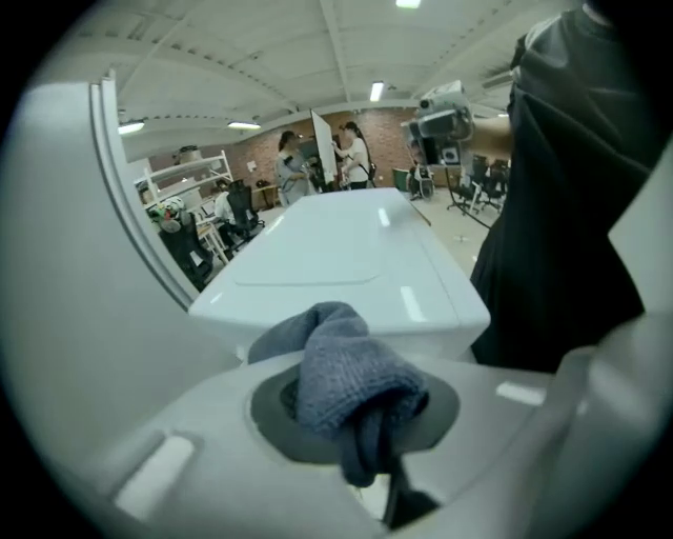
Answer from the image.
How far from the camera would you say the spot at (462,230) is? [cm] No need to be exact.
199 cm.

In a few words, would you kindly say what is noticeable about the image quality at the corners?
Dark, rounded fisheye vignetting

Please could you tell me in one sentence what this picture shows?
A fisheye view shows a bunched blue-grey cloth in front of a glossy white surface, with a person in black on the right holding a device and other people in the room behind.

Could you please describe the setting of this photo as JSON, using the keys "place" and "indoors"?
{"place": "a large workspace with office chairs and a brick wall", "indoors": true}

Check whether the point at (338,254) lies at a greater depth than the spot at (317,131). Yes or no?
No.

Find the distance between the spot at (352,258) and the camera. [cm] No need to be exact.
18 cm.

